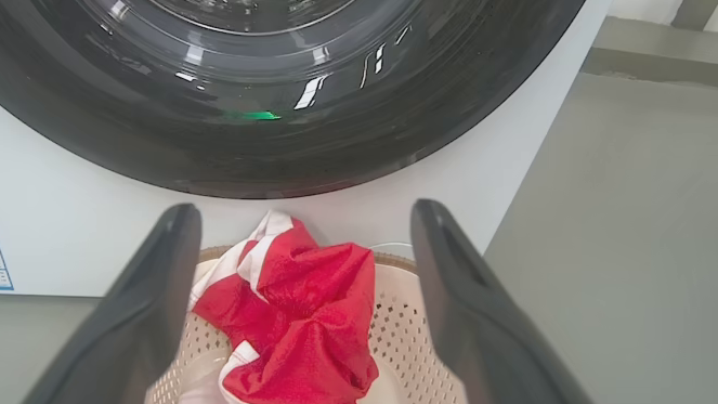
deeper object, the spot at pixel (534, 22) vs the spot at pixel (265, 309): the spot at pixel (265, 309)
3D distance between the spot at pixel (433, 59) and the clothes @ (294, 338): 0.241 m
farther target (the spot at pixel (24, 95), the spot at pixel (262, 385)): the spot at pixel (262, 385)
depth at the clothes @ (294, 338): 0.424 m
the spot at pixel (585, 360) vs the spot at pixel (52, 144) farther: the spot at pixel (585, 360)
